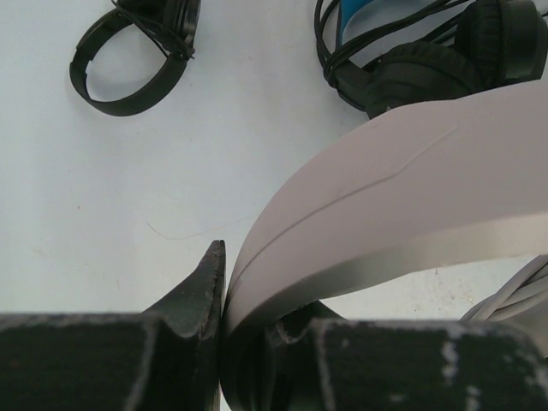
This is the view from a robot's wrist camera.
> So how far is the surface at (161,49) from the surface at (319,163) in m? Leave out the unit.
0.419
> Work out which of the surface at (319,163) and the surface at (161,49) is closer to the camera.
surface at (319,163)
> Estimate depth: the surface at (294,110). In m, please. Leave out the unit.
0.409
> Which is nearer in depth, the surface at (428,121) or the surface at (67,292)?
surface at (428,121)
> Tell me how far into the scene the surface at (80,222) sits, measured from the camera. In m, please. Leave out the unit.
0.426
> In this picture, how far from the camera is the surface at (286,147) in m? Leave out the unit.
0.404
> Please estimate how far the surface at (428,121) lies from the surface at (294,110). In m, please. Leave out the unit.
0.354
